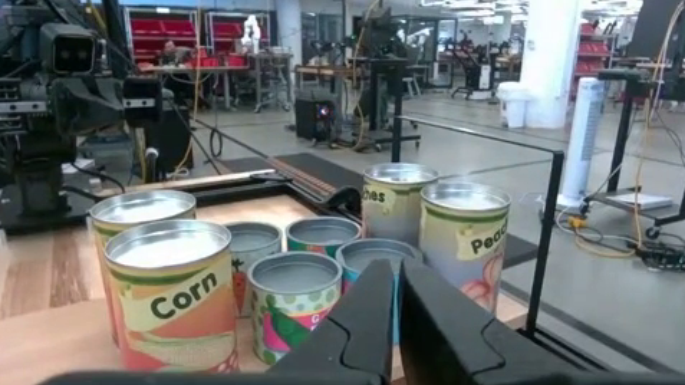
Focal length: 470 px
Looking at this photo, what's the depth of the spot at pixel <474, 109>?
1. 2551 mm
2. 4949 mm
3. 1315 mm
2. 4949 mm

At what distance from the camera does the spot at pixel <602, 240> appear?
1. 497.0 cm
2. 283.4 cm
2. 283.4 cm

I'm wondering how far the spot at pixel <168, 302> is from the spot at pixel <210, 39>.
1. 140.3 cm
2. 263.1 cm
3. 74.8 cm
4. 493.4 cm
4. 493.4 cm

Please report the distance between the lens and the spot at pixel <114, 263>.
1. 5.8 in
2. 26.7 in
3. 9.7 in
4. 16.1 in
3. 9.7 in

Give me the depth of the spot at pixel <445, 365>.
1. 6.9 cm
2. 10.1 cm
1. 6.9 cm

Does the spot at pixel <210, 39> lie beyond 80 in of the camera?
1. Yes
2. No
1. Yes

